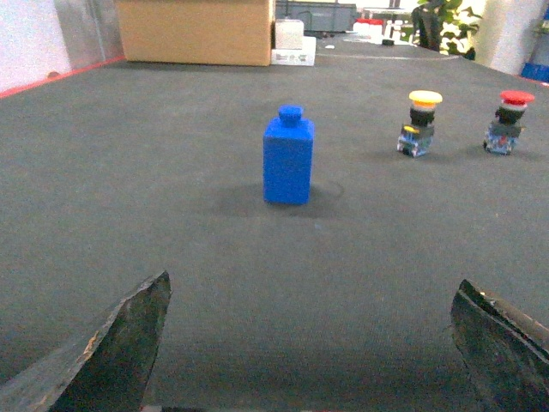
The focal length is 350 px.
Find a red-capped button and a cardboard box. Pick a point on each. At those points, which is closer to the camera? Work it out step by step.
Red-capped button: pixel (515, 98), depth ≈ 44.7 cm
Cardboard box: pixel (280, 56), depth ≈ 112.3 cm
Compare the depths: 44.7 < 112.3
Closer to the camera: red-capped button
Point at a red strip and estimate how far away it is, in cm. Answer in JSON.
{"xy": [14, 90], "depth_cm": 75.0}
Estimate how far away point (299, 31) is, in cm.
109.1
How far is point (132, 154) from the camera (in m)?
0.460
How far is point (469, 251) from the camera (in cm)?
29.8
